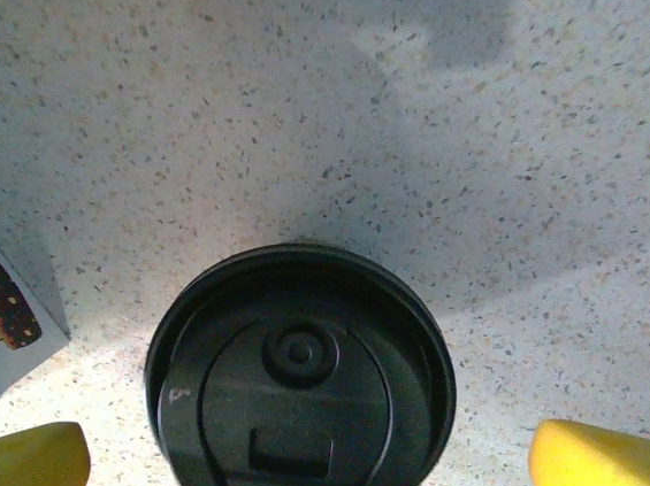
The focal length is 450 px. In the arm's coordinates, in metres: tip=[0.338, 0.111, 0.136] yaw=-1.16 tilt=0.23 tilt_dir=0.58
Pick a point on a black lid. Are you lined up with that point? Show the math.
Black lid: at (300, 382)
Spot straight below the gripper: (310, 395)
Gap right in the image ≈ -0.003 m
Gap up in the image ≈ 0.003 m
Image right, in the arm's axes = (cos(yaw), sin(yaw)) = (cos(-1.16), sin(-1.16)) = (0.399, -0.917)
Image up, in the arm's axes = (-sin(yaw), cos(yaw)) = (0.917, 0.399)
Move = gap right · image right + gap up · image up = -0.003 · (0.399, -0.917) + 0.003 · (0.917, 0.399) = (0.002, 0.004) m
New position = tip + move = (0.338, 0.111) + (0.002, 0.004) = (0.340, 0.115) m
Length of the move = √(0.002² + 0.004²) = 0.004 m
Lined up (within 0.02 m)? 0.004 < 0.02, so yes
